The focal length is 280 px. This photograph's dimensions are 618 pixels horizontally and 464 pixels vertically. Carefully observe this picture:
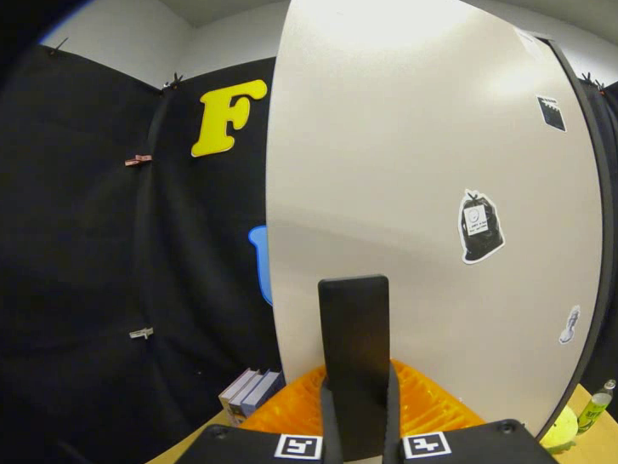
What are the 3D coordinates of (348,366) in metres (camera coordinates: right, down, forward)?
(0.015, 0.067, 0.108)

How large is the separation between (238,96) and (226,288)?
71.7 centimetres

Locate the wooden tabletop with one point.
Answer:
[608,455]

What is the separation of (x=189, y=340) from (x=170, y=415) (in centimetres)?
38.4

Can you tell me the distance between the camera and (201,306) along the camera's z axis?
2.635 feet

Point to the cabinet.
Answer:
[605, 209]

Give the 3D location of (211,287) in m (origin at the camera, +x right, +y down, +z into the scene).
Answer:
(-0.302, 0.184, 0.796)

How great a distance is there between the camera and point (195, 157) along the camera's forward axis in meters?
0.853

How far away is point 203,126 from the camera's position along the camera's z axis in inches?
33.78

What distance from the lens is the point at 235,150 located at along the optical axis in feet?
2.701

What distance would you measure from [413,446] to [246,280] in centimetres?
77.3

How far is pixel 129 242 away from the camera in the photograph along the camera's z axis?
30.95 inches

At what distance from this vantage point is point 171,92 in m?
0.907

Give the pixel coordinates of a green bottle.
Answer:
[599,406]

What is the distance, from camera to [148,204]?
0.843 m

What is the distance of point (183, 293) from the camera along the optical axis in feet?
2.686

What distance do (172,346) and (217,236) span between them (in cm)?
46.1
